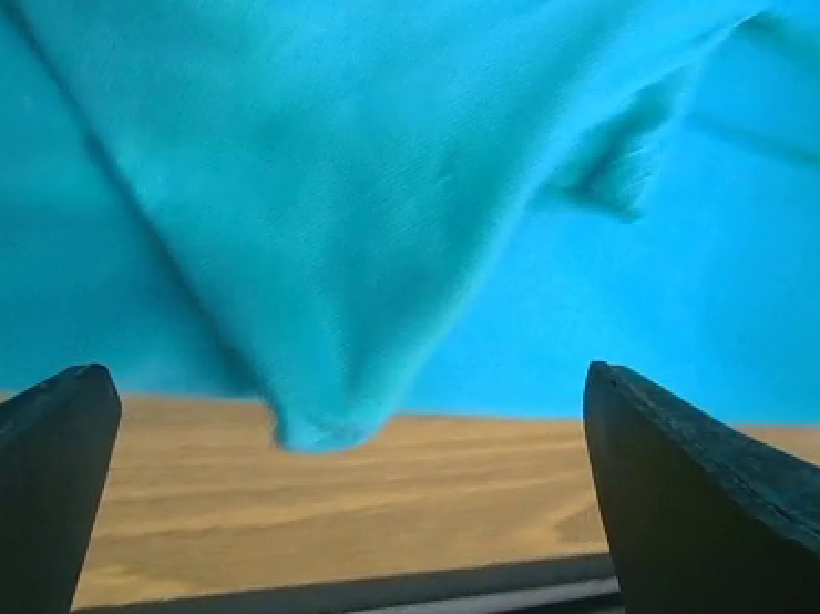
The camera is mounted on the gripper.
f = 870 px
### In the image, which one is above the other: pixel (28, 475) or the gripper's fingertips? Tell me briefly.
The gripper's fingertips appear above pixel (28, 475) in the image.

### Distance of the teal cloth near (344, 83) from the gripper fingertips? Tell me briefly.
I estimate 7.7 cm.

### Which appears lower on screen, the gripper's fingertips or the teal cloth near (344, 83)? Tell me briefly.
In the picture, the gripper's fingertips appear lower than the teal cloth near (344, 83).

